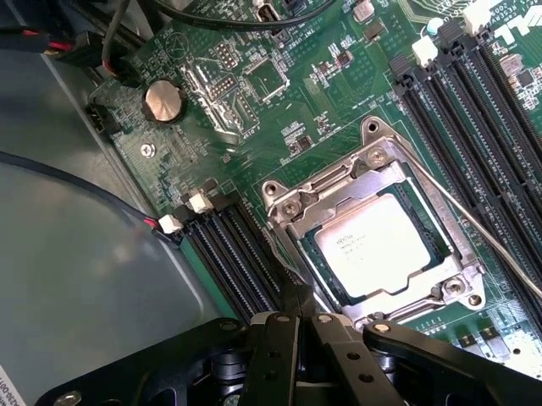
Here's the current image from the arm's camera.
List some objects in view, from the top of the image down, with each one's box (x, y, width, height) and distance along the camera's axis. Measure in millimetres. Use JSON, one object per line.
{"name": "black cable", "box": [153, 0, 183, 32], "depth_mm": 132}
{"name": "green motherboard", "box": [90, 0, 452, 378], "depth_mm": 162}
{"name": "black cable", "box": [102, 0, 28, 74], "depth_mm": 141}
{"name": "black cable", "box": [70, 0, 76, 52], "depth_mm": 177}
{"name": "black RAM slot", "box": [479, 44, 63, 118], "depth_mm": 135}
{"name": "black RAM slot", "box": [469, 49, 73, 132], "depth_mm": 136}
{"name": "black RAM slot", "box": [401, 91, 141, 241], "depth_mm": 149}
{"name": "metal CPU socket", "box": [262, 117, 223, 210], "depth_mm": 154}
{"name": "silver screw", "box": [140, 143, 17, 16], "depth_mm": 179}
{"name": "silver screw", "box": [367, 147, 21, 20], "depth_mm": 149}
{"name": "silver screw", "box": [282, 200, 19, 16], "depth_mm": 163}
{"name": "silver screw", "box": [445, 278, 21, 18], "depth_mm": 152}
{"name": "silver screw", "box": [468, 294, 14, 12], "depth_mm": 158}
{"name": "silver screw", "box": [318, 315, 15, 9], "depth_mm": 114}
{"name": "silver screw", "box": [373, 324, 17, 9], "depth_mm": 105}

